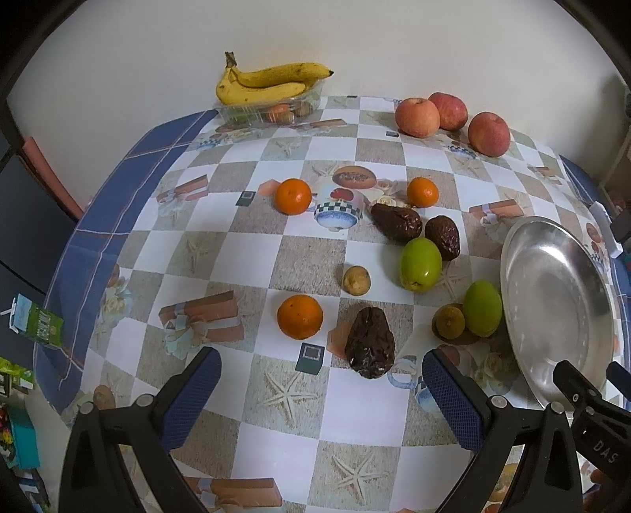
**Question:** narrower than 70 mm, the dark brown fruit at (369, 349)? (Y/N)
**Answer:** Y

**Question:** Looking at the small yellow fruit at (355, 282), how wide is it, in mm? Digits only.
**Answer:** 22

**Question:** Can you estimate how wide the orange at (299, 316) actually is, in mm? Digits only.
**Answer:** 34

